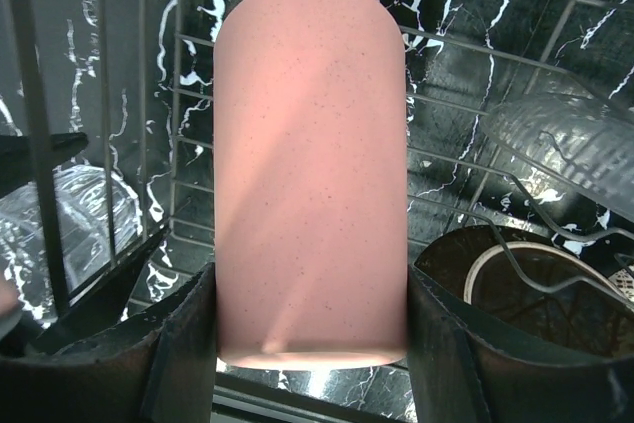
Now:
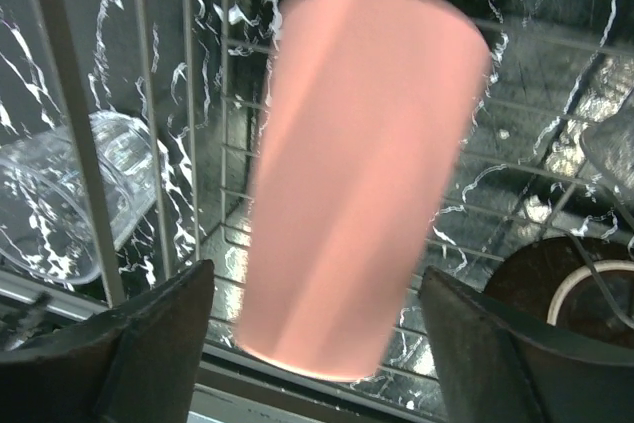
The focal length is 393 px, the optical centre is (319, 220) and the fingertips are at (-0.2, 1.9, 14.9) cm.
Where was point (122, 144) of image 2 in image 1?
[95, 193]
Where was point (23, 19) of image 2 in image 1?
[6, 89]
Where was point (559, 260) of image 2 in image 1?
[477, 241]
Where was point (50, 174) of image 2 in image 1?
[29, 223]
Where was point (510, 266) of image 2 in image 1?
[435, 247]
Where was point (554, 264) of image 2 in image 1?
[473, 247]
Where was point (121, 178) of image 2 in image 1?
[95, 223]
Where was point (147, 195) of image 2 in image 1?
[119, 239]
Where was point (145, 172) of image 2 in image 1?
[117, 217]
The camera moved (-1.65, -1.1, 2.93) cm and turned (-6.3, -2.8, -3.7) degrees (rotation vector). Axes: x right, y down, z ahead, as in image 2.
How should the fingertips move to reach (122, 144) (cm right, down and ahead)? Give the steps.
Match in image 1: (95, 193)
Lens distortion: small
Without the rotation = (95, 193) rotated by (6.3, 2.8, 3.7) degrees = (120, 137)
Disparity in y = 137 − 144 = -7 px, too small to triangulate
Estimated depth ≈ 24.4 cm
Right of the camera ≈ -12.4 cm
Down from the camera ≈ -4.8 cm
From the fingertips = (right, down, depth) − fingertips = (-12.4, -4.8, 24.4) − (-0.2, 1.9, 14.9) = (-12.2, -6.7, 9.5) cm
Would closing now pinch that exact spot? no
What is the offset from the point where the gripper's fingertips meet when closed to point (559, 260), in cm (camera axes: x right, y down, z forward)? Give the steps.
Match in image 1: (477, 241)
Lens distortion: small
Without the rotation = (477, 241) rotated by (6.3, 2.8, 3.7) degrees = (499, 209)
Disparity in x = 499 − 559 = -60 px
Pixels from centre = 499 − 319 = 180 px
Depth = (focal length × move right − pixels from centre × move ahead) ÷ disparity = (393 × (-1.65) − 180 × 2.93) ÷ (-60) = (-648.45 − 527.4) ÷ (-60) = -1175.85 ÷ (-60) = 19.6 cm
Right of the camera ≈ 12.1 cm
Down from the camera ≈ 2.0 cm
From the fingertips = (right, down, depth) − fingertips = (12.1, 2.0, 19.6) − (-0.2, 1.9, 14.9) = (12.3, 0.1, 4.7) cm
Would closing now pinch that exact spot? no
